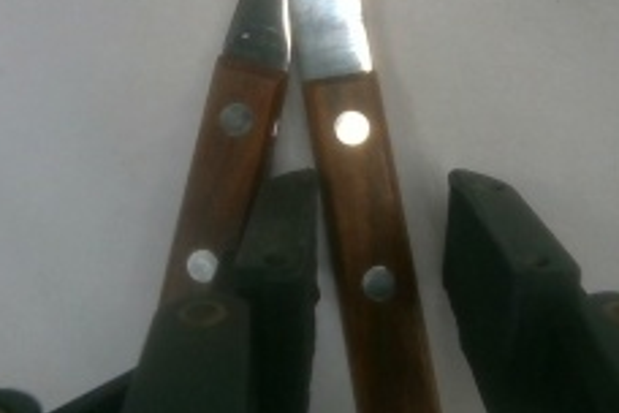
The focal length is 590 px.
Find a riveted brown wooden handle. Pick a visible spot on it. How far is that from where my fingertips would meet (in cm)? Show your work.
Where the fingertips would meet: pixel (377, 211), depth ≈ 11.2 cm
Riveted brown wooden handle: pixel (392, 379), depth ≈ 10.4 cm
Ahead = object depth − fingertip depth = 10.4 − 11.2 = -0.8 cm
Right of the fingertips ≈ 0.2 cm
Down from the fingertips ≈ 2.9 cm
Straight-line distance = √(ahead² + right² + down²) = √((-0.8)² + 0.2² + 2.9²) = 3.0 cm
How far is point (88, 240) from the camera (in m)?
0.116
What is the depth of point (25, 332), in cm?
11.8
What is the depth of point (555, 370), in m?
0.070
